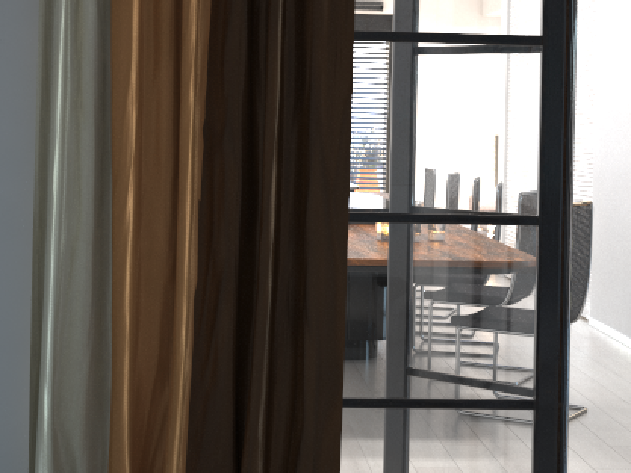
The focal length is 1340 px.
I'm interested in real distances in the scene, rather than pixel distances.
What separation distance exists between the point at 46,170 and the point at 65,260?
0.79 feet

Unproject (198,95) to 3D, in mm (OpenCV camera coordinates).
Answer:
(-302, -364, 3452)

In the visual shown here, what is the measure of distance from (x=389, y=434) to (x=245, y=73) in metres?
1.14

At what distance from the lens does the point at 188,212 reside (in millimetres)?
3404

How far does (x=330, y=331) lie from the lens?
3394 mm

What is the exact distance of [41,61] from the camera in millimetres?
3428

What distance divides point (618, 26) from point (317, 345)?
5923 mm

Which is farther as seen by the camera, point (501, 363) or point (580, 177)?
point (580, 177)

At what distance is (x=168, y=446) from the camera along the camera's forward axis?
3.42 meters

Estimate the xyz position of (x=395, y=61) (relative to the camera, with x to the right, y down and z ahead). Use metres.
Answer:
(0.23, -0.50, 3.77)

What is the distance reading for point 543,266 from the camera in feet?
12.6

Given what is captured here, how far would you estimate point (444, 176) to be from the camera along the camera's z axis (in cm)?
381

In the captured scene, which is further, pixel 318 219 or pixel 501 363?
pixel 501 363

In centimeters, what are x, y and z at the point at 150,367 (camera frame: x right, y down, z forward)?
(-42, 33, 348)

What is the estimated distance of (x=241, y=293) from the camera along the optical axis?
11.4 feet

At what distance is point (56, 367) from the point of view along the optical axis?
348 cm

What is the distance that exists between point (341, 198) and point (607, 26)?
6.04m

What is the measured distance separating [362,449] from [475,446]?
1.06 ft

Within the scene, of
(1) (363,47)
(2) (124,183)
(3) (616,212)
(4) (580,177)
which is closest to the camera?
(2) (124,183)

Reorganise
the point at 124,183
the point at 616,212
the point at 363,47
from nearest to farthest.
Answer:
the point at 124,183, the point at 363,47, the point at 616,212

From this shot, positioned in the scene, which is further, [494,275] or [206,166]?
[494,275]

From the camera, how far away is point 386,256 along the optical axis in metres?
3.82

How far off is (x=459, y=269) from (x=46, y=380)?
1.19 m
